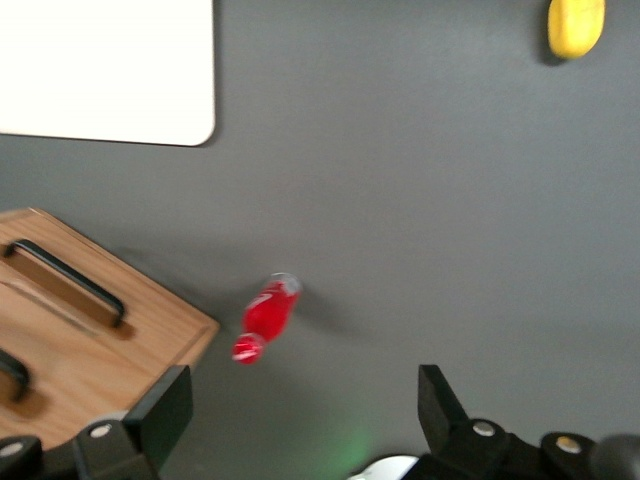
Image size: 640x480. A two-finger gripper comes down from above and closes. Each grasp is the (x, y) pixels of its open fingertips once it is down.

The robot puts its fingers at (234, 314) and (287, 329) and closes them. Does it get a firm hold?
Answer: No

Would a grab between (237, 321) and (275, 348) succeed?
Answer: Yes

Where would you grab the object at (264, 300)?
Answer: [[229, 324], [279, 345]]

